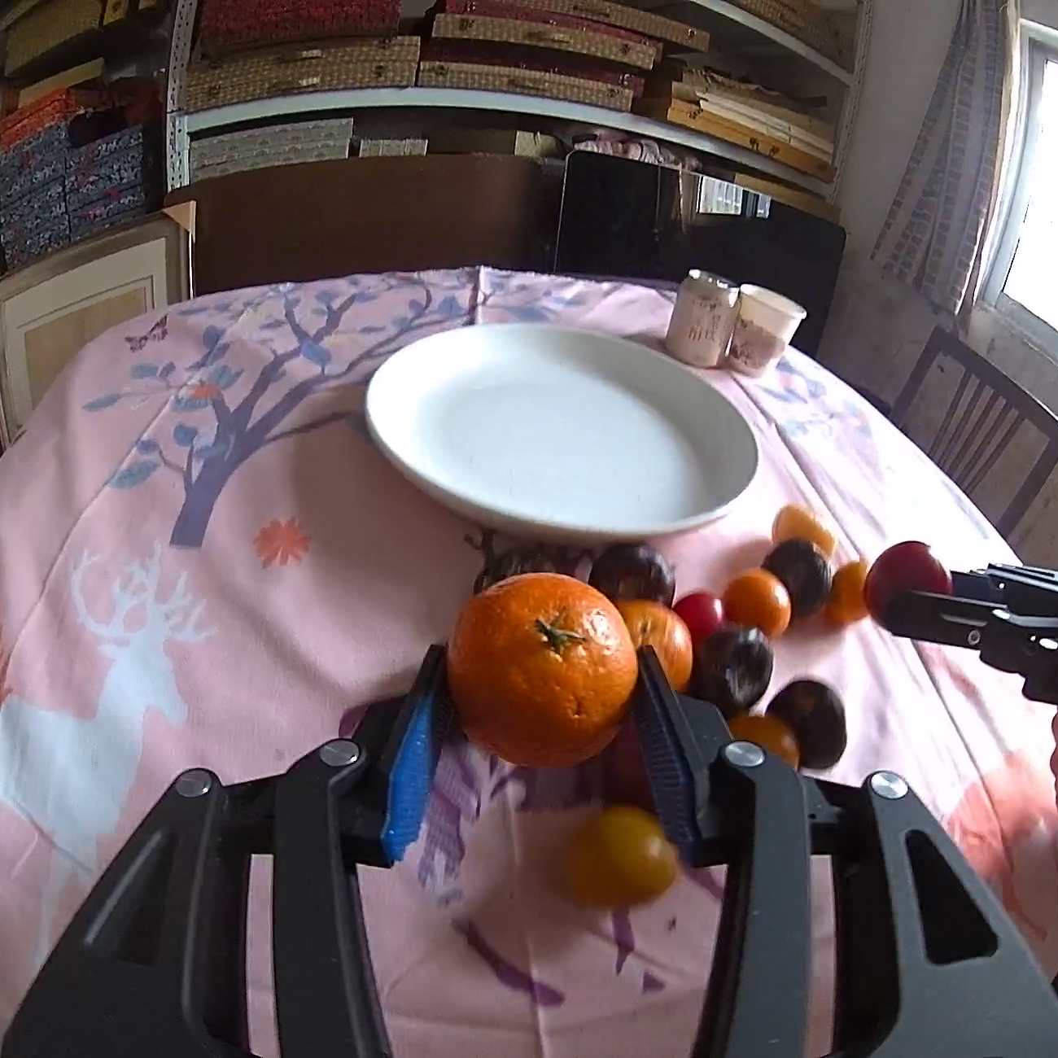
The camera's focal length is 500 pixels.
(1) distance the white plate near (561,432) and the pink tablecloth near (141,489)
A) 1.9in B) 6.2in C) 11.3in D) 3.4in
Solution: C
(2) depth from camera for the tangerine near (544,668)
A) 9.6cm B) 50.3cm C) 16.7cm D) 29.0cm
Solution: A
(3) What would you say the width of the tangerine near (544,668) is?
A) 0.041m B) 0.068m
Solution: A
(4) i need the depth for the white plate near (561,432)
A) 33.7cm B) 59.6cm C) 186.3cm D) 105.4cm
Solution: A
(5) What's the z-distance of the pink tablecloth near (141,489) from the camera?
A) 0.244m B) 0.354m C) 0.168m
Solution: A
